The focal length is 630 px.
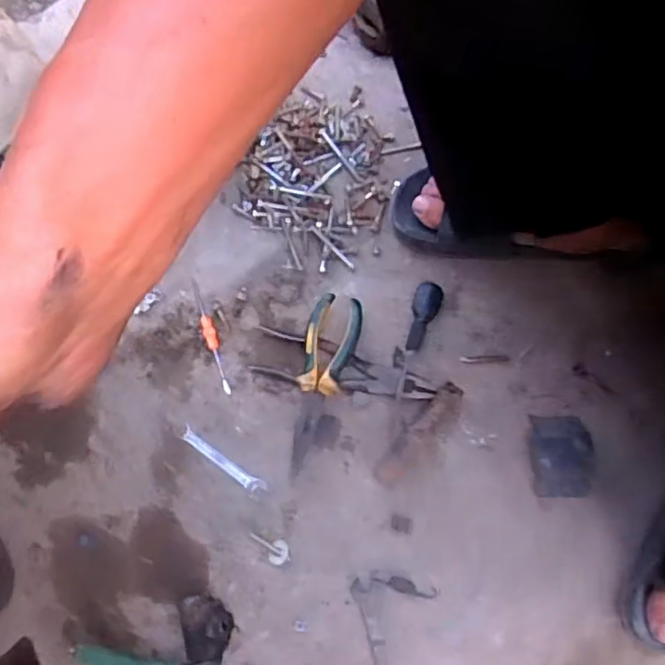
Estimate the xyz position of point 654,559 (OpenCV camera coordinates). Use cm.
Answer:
(31.8, 22.4, 60.9)

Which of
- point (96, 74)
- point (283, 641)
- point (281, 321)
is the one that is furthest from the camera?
point (281, 321)

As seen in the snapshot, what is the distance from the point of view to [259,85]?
21.3 centimetres

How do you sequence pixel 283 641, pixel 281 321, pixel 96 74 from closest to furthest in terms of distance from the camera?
pixel 96 74 < pixel 283 641 < pixel 281 321

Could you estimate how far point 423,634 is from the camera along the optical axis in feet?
2.023

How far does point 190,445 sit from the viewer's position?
0.669 metres

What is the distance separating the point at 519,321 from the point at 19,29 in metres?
0.697

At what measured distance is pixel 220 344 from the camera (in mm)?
691

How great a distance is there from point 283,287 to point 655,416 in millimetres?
424

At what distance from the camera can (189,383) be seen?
0.687m

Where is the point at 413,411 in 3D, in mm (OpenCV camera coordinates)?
(87, 84, 666)

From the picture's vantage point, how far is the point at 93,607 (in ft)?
2.084

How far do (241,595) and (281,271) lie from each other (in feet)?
1.138

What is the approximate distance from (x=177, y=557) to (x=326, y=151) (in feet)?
1.551

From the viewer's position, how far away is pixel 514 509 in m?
0.644

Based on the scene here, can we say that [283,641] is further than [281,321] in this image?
No

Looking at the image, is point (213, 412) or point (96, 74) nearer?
point (96, 74)

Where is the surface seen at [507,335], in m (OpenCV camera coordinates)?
(0.195, 0.003, 0.695)

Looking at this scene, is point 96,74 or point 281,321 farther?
point 281,321

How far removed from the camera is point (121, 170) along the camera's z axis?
0.612 feet

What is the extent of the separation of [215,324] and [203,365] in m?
0.047

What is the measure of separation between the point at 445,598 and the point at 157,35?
0.587 meters

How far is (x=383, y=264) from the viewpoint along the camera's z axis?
71.4cm
